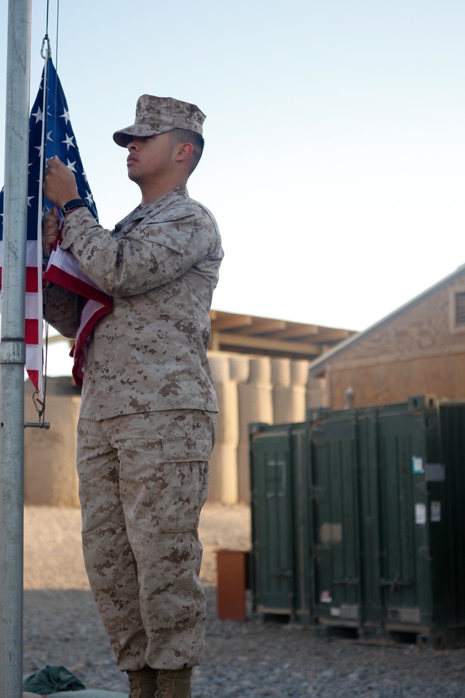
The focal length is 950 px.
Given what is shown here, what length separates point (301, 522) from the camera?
8.87 m

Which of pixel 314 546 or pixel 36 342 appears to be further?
pixel 314 546

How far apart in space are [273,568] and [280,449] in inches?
45.1

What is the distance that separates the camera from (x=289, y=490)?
906 centimetres

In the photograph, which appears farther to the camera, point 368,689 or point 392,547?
point 392,547

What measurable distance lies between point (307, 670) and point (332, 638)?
1609 millimetres

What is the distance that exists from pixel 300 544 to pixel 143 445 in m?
6.24

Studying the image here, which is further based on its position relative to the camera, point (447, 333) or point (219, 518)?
point (219, 518)

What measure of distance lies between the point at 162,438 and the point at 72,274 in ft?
1.94

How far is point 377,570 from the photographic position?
7.93 metres

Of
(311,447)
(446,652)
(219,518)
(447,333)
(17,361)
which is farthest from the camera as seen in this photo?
(219,518)

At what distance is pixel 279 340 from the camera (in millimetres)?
23879

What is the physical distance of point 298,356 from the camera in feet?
82.4

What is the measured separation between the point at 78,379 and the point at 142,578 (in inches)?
30.8

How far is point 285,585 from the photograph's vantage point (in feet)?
29.6

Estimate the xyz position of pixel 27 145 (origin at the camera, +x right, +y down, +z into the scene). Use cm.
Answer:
(-60, -60, 280)

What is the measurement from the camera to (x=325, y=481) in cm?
862

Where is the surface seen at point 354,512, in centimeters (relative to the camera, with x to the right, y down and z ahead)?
(105, 142, 826)

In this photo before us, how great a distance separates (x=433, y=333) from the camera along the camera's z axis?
10643mm

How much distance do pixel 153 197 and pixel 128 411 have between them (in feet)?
2.58

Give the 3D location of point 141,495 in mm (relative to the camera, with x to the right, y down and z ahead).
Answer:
(-276, 446, 2880)

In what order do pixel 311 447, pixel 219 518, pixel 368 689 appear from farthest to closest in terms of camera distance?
pixel 219 518
pixel 311 447
pixel 368 689

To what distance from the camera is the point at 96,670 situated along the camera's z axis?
21.8 feet
